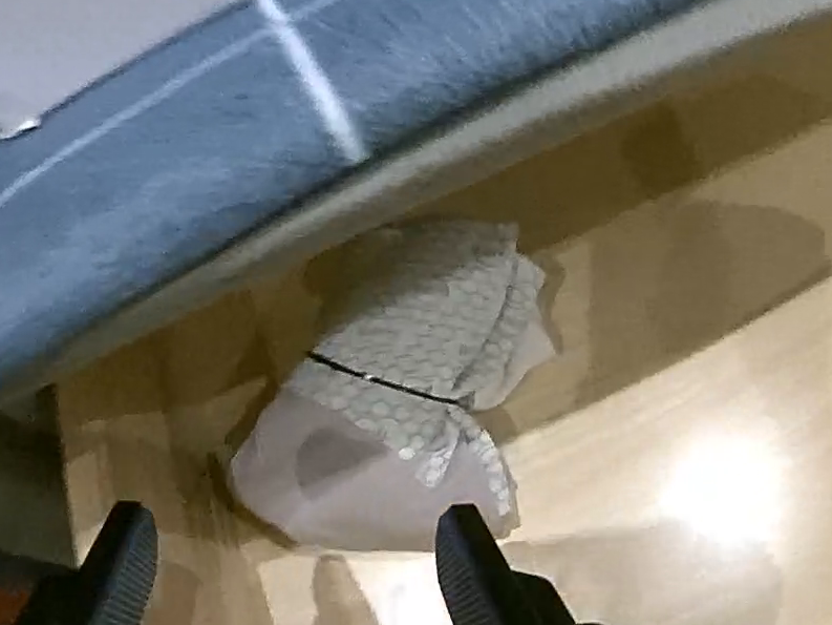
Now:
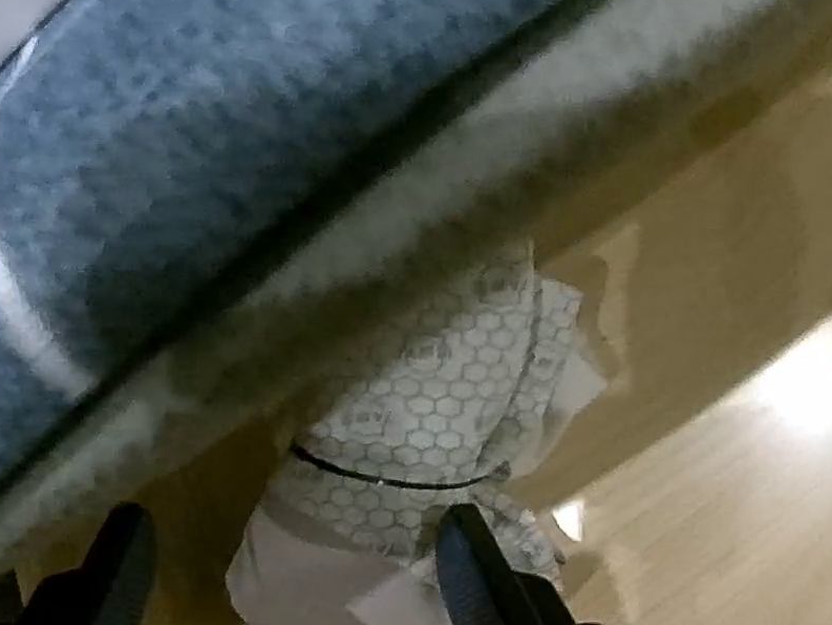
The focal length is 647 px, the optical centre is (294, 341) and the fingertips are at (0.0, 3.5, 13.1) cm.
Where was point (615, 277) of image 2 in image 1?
[569, 280]
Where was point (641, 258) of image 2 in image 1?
[590, 269]
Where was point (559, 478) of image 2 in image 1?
[513, 416]
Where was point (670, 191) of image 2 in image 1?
[620, 227]
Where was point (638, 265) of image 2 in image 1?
[587, 273]
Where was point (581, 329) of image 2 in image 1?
[541, 305]
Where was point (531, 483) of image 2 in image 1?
[492, 416]
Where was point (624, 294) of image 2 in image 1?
[574, 293]
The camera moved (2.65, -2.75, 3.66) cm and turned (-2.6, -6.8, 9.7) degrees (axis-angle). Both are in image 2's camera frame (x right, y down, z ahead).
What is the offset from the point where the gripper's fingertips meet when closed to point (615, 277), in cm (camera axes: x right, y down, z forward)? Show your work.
Same point in image 1: (569, 280)
Lens distortion: large, but it has little effect on this depth
Corrected for the turn = (569, 280) rotated by (2.6, 6.8, -9.7) degrees = (649, 190)
Parallax in y = 190 - 277 = -87 px
Pixels from centre = 190 - 341 = -151 px
Depth = (focal length * move down - pixels from centre * move ahead) / parallax = (647 * (-2.75) - (-151) * 3.66) / (-87) = (-1779.25 - (-552.66)) / (-87) = -1226.59 / (-87) = 14.1 cm
Right of the camera ≈ 7.7 cm
Down from the camera ≈ -1.5 cm
From the fingertips = (right, down, depth) - fingertips = (7.7, -1.5, 14.1) - (0.0, 3.5, 13.1) = (7.7, -5.0, 1.0) cm
Is that point where the fingertips would close? no
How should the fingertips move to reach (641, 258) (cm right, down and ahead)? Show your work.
Same point in image 1: (590, 269)
Lens distortion: large, but it has little effect on this depth
Corrected for the turn = (590, 269) rotated by (2.6, 6.8, -9.7) degrees = (671, 174)
Parallax in y = 174 - 258 = -84 px
Pixels from centre = 174 - 341 = -167 px
Depth = (focal length * move down - pixels from centre * move ahead) / parallax = (647 * (-2.75) - (-167) * 3.66) / (-84) = (-1779.25 - (-611.22)) / (-84) = -1168.03 / (-84) = 13.9 cm
Right of the camera ≈ 8.3 cm
Down from the camera ≈ -2.0 cm
From the fingertips = (right, down, depth) - fingertips = (8.3, -2.0, 13.9) - (0.0, 3.5, 13.1) = (8.3, -5.5, 0.8) cm
Is that point where the fingertips would close? no
